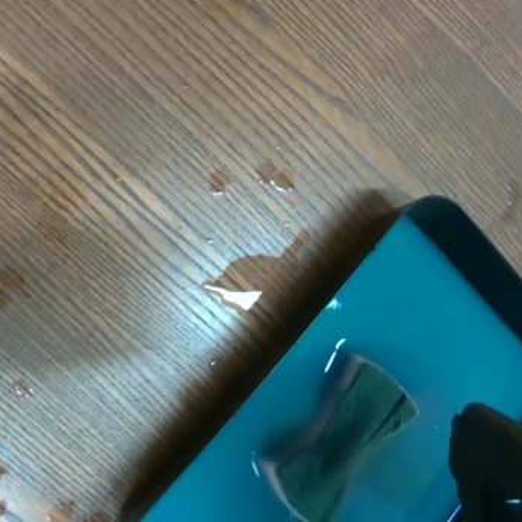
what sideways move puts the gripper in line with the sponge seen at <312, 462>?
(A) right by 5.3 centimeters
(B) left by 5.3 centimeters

(A)

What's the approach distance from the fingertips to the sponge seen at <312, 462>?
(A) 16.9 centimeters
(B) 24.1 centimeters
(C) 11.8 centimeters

(C)

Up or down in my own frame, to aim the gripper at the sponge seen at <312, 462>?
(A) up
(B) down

(B)

